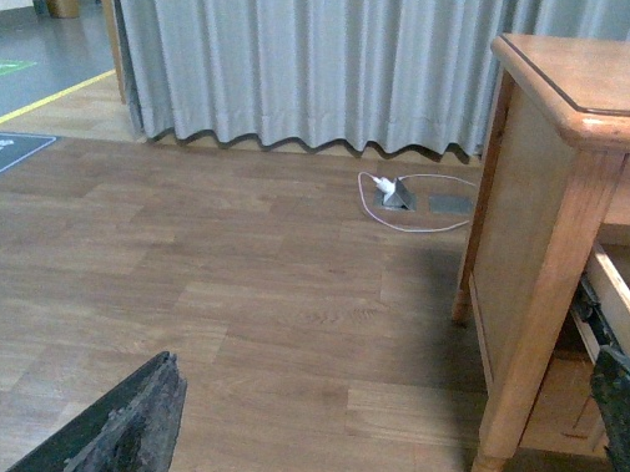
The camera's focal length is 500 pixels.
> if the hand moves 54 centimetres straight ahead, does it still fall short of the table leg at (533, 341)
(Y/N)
N
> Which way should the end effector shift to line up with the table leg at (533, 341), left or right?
Right
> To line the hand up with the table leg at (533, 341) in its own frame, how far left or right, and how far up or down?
Right 19.5 centimetres and down 24.3 centimetres
